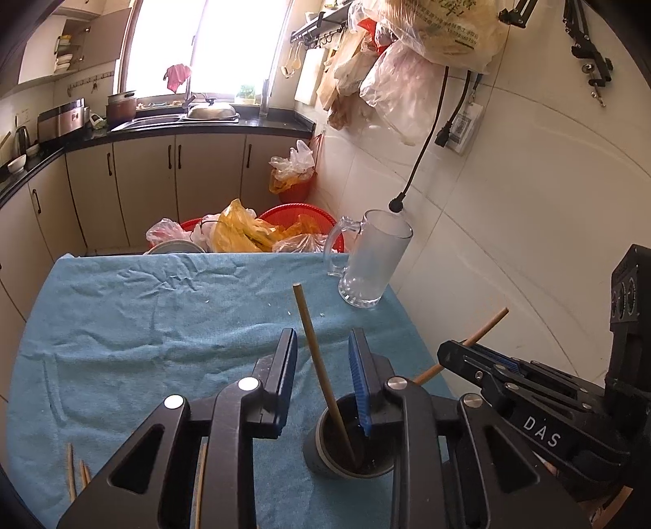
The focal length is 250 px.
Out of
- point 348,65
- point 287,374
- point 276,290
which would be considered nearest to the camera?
point 287,374

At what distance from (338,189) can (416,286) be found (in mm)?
531

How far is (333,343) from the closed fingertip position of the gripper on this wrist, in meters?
0.235

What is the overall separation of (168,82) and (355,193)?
51.74 inches

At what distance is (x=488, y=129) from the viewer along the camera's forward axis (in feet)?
1.105

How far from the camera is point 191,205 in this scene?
1221mm

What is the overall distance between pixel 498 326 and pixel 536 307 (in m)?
0.088

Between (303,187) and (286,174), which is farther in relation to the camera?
(303,187)

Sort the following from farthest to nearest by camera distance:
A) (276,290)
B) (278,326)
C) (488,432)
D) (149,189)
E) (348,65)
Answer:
1. (149,189)
2. (348,65)
3. (276,290)
4. (278,326)
5. (488,432)

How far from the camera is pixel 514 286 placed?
1.089ft

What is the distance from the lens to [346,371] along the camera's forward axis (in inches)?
12.81

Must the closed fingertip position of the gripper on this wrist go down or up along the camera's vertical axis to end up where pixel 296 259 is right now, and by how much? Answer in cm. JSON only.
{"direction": "up", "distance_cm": 5.8}

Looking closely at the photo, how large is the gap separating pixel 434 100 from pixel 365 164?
1.141ft

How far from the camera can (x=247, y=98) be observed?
1350 mm

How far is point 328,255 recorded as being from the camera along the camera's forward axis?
0.407 meters

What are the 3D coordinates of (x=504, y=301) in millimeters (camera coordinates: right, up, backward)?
(316, -53, -351)

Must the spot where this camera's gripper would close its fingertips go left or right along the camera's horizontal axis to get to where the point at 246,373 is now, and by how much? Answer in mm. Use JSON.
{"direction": "left", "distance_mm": 97}

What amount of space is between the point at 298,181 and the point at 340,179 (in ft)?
0.839

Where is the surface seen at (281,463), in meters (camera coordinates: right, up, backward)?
(-0.046, -0.211, -0.212)

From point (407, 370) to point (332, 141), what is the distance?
931 mm

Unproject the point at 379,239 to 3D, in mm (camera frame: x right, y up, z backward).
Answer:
(79, 45, -348)

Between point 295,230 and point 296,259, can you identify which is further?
point 295,230

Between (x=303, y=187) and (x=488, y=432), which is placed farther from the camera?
(x=303, y=187)

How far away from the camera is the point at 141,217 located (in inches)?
44.85

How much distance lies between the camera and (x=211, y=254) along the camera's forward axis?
1.401ft

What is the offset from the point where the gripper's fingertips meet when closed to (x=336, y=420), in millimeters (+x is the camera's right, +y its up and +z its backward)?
(11, -90, -51)

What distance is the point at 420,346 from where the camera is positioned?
39.0 cm
